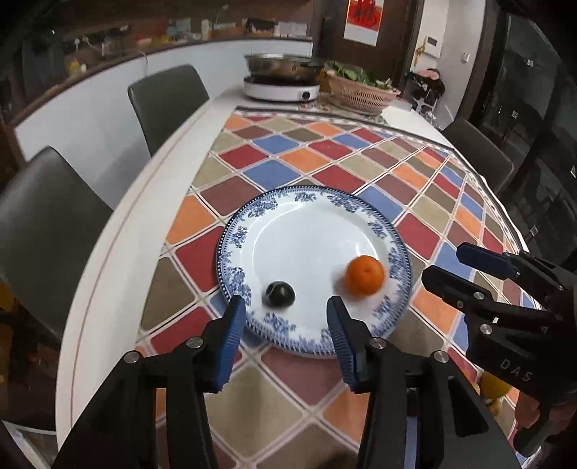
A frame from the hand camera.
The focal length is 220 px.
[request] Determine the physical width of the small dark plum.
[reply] roughly 2.6 cm
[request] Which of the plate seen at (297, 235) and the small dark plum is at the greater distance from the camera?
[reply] the plate
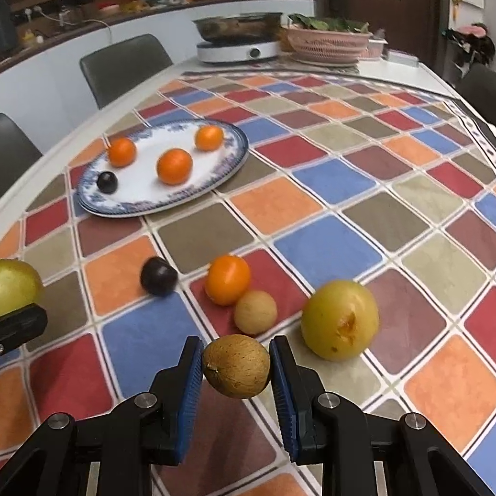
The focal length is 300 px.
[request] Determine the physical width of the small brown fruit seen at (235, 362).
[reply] roughly 2.5 cm
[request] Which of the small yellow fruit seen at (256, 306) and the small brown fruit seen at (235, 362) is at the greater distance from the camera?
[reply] the small yellow fruit
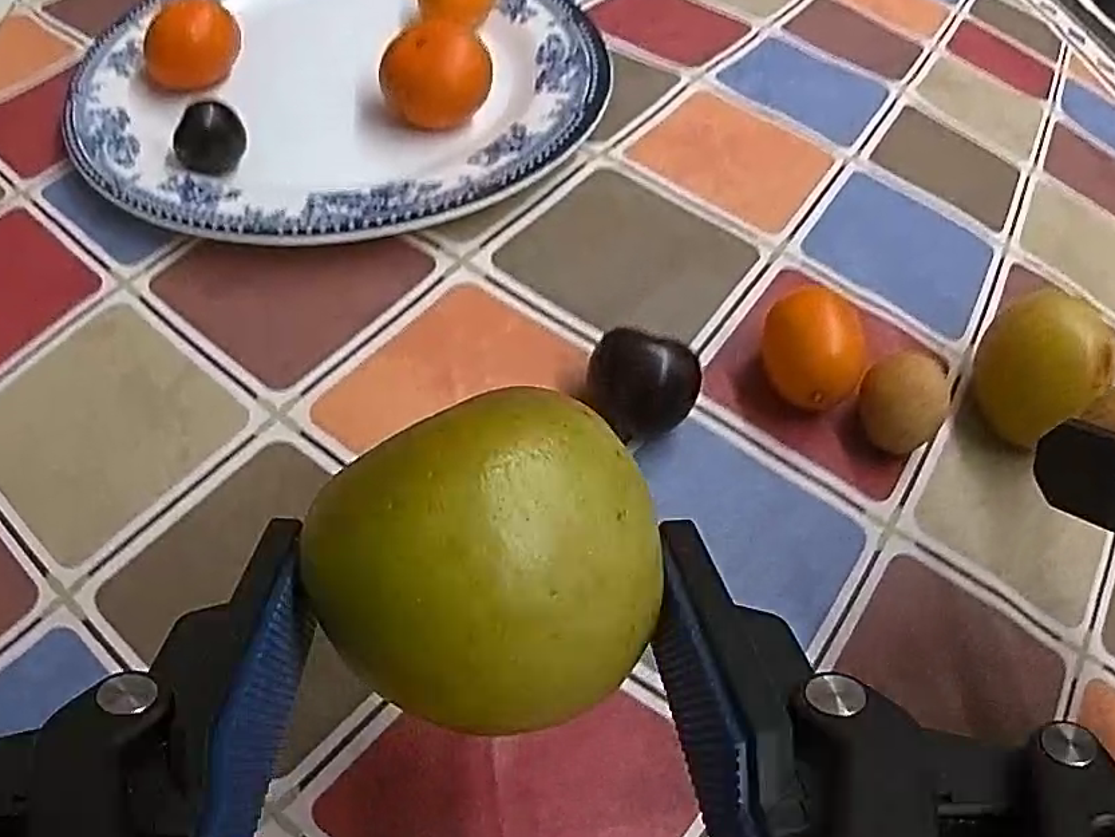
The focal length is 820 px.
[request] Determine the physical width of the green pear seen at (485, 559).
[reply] roughly 4.3 cm
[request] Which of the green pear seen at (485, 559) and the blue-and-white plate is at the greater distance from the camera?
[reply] the blue-and-white plate
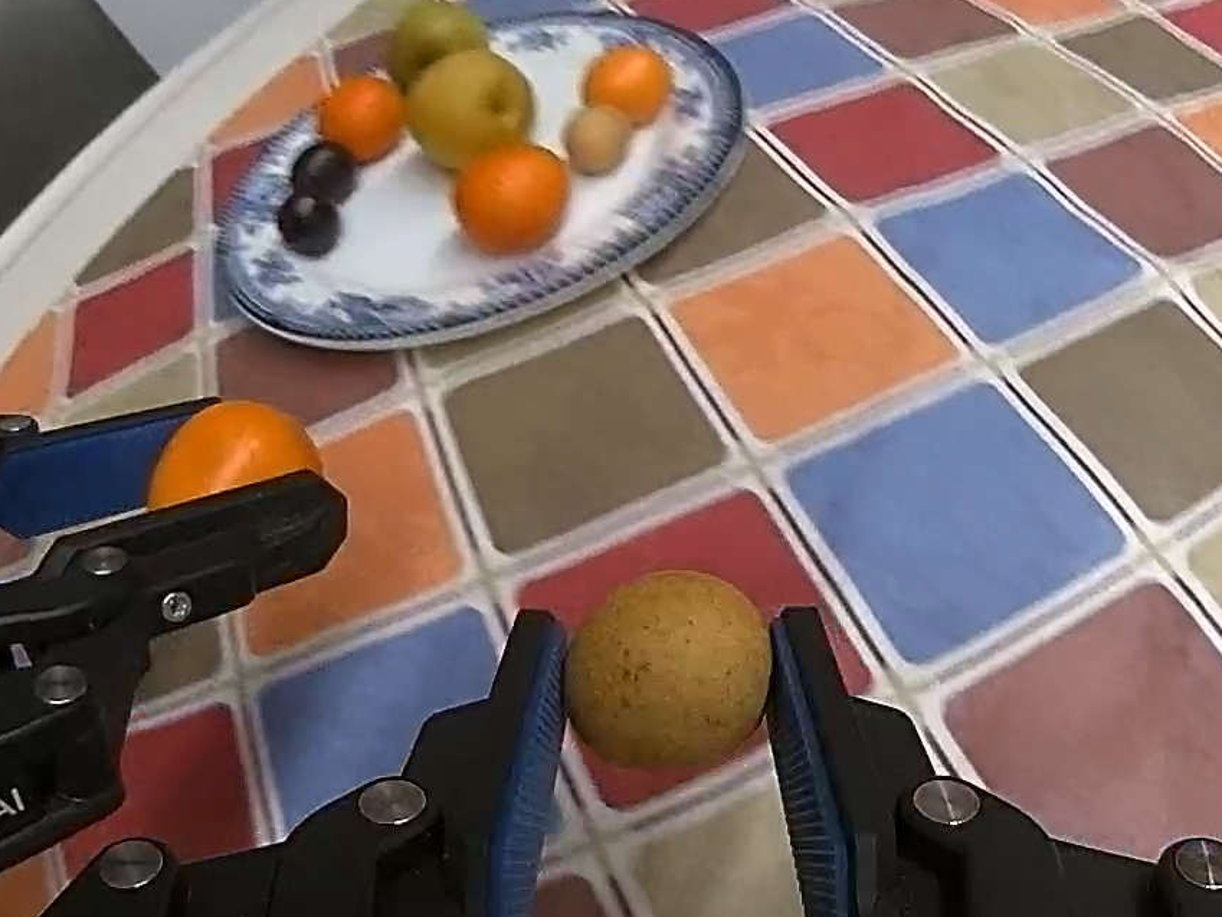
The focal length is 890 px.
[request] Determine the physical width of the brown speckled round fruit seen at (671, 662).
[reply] roughly 2.5 cm
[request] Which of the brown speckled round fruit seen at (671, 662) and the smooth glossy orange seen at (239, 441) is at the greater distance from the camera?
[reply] the smooth glossy orange
